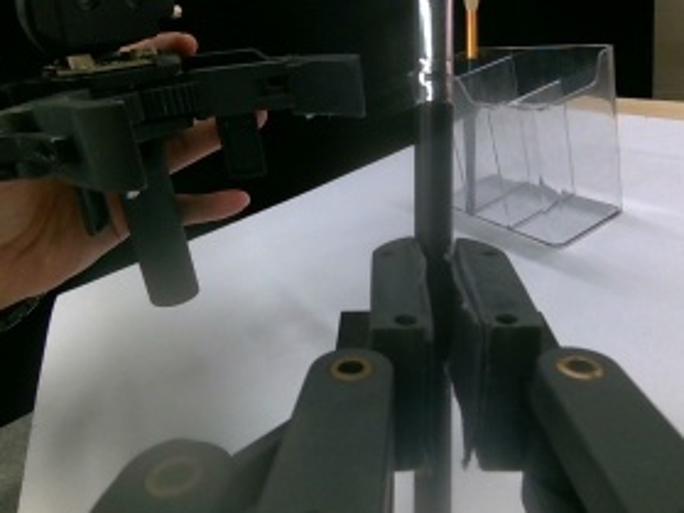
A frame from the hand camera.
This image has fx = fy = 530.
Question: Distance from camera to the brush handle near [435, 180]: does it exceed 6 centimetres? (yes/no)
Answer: yes

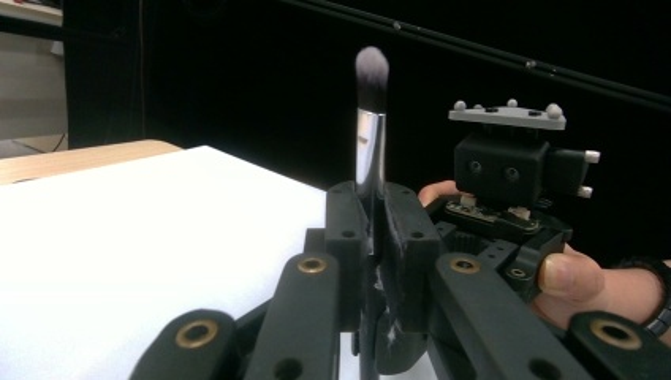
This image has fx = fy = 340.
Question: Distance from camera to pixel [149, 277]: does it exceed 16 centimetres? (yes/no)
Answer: yes

